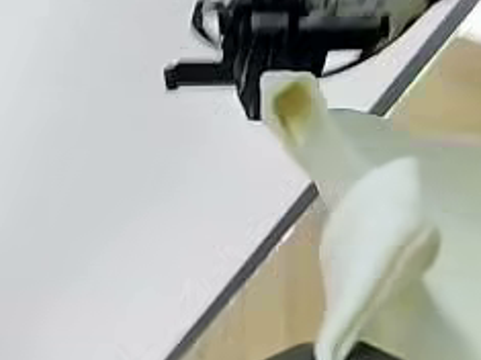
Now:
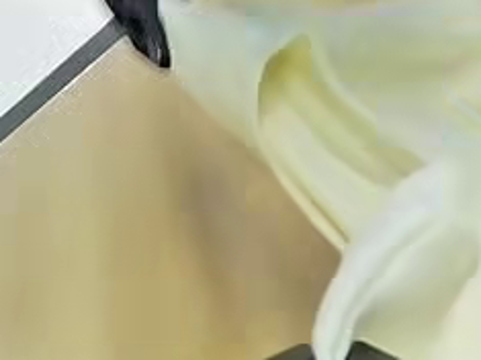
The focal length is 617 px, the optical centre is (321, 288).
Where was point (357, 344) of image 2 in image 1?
on the gripper
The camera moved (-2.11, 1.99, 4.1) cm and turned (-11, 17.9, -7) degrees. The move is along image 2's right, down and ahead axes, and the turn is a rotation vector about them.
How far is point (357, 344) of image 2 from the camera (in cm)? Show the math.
Match in image 1: it moves with the camera, so can't triangulate
Estimated depth ≈ 8.5 cm
